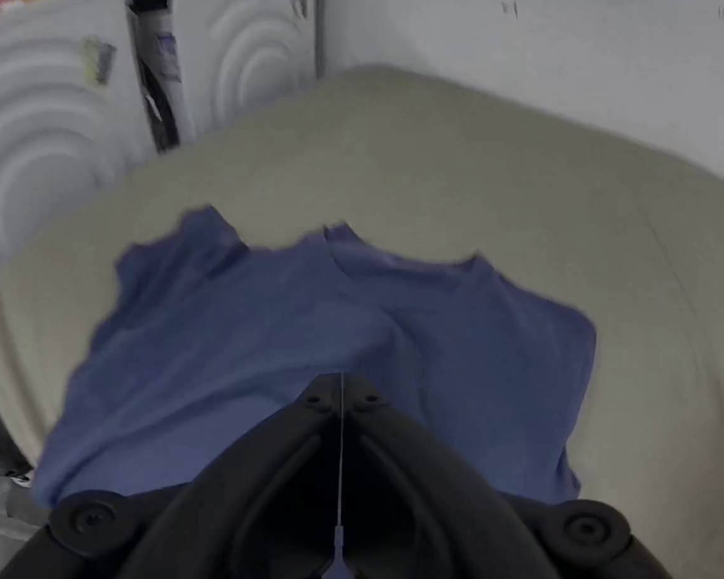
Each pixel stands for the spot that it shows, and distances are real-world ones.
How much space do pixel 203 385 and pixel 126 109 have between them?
0.56 metres

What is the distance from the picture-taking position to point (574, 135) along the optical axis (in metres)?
0.62

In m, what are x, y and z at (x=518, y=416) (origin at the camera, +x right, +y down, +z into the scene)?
(0.120, 0.101, 0.253)

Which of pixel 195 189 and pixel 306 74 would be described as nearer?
pixel 195 189

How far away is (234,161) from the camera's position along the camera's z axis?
481 millimetres

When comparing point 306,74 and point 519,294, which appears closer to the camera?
point 519,294

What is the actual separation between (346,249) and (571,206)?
1.052ft

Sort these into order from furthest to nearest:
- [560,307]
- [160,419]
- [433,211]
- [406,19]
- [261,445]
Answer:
[406,19] → [433,211] → [560,307] → [160,419] → [261,445]

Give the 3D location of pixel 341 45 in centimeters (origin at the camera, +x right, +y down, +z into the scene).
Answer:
(-6.4, -83.4, 102.9)

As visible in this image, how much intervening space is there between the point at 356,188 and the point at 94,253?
1.120 ft

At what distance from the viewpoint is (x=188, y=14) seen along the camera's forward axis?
50.2 centimetres

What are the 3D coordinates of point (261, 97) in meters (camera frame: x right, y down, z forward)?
(-0.266, -0.497, 0.818)

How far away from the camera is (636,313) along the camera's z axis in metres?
0.31

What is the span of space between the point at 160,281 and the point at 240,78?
641 millimetres

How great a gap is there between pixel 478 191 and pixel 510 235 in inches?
3.58

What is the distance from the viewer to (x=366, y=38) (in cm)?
97.6

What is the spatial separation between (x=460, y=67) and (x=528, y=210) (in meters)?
0.76

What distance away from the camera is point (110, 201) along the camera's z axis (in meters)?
0.41

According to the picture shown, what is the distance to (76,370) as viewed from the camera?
25.4 cm

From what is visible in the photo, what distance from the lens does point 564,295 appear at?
330 millimetres

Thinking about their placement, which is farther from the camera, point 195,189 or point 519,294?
point 195,189

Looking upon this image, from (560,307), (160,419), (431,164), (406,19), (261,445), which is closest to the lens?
(261,445)

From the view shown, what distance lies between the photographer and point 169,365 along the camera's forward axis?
0.894ft
